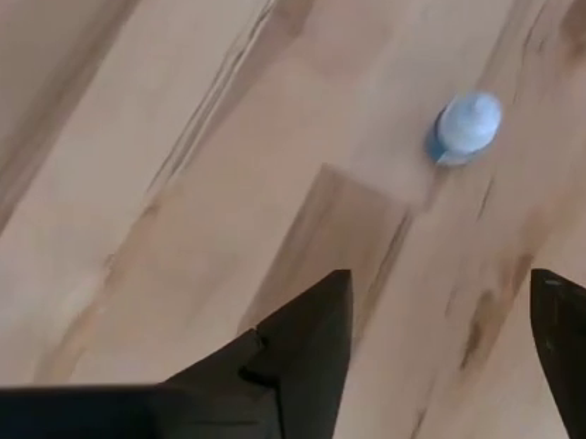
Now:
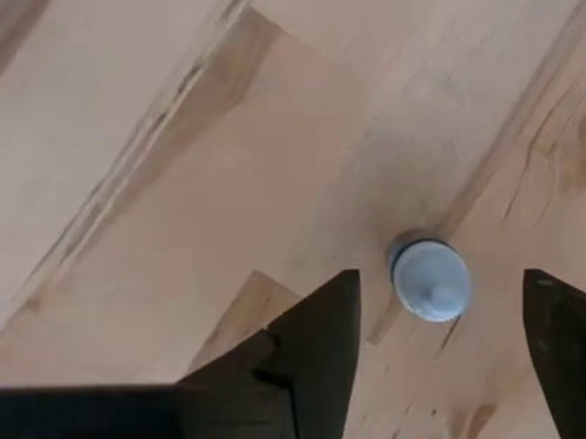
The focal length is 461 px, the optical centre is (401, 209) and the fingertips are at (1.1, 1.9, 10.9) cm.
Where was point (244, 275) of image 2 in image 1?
[316, 169]
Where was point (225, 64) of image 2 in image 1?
[285, 7]
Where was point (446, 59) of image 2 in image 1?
out of view
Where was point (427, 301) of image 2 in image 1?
[469, 120]
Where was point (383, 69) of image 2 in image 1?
[404, 1]
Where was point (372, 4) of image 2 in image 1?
out of view
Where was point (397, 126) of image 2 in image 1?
[420, 41]
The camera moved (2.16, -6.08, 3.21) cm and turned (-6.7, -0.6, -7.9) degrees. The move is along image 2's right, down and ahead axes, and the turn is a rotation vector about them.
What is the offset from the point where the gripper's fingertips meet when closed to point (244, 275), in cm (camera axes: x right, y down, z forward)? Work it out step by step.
In image 1: (316, 169)
Lens distortion: small
With the camera's turn undone = (316, 169) rotated by (6.7, 0.6, 7.9) degrees = (330, 103)
Disparity in y = 103 − 275 = -172 px
Pixels from centre = 103 − 209 = -106 px
Depth = (focal length × move down − pixels from centre × move ahead) ÷ disparity = (461 × (-6.08) − (-106) × 3.21) ÷ (-172) = (-2802.88 − (-340.26)) ÷ (-172) = -2462.62 ÷ (-172) = 14.3 cm
Right of the camera = (x − centre x) × depth ÷ focal length = (244 − 401) × 14.3 ÷ 461 = -4.9 cm
Down from the camera = (y − centre y) × depth ÷ focal length = (275 − 209) × 14.3 ÷ 461 = 2.0 cm
From the fingertips = (right, down, depth) − fingertips = (-4.9, 2.0, 14.3) − (1.1, 1.9, 10.9) = (-6.0, 0.1, 3.4) cm
Between the fingers? no
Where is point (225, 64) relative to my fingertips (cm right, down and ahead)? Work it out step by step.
In image 1: (285, 7)
Lens distortion: small
With the camera's turn undone = (285, 7) rotated by (6.7, 0.6, 7.9) degrees = (317, -75)
Disparity in y = -75 − 64 = -139 px
Pixels from centre = -75 − 209 = -284 px
Depth = (focal length × move down − pixels from centre × move ahead) ÷ disparity = (461 × (-6.08) − (-284) × 3.21) ÷ (-139) = (-2802.88 − (-911.64)) ÷ (-139) = -1891.24 ÷ (-139) = 13.6 cm
Right of the camera = (x − centre x) × depth ÷ focal length = (225 − 401) × 13.6 ÷ 461 = -5.2 cm
Down from the camera = (y − centre y) × depth ÷ focal length = (64 − 209) × 13.6 ÷ 461 = -4.3 cm
From the fingertips = (right, down, depth) − fingertips = (-5.2, -4.3, 13.6) − (1.1, 1.9, 10.9) = (-6.3, -6.2, 2.7) cm
Between the fingers? no
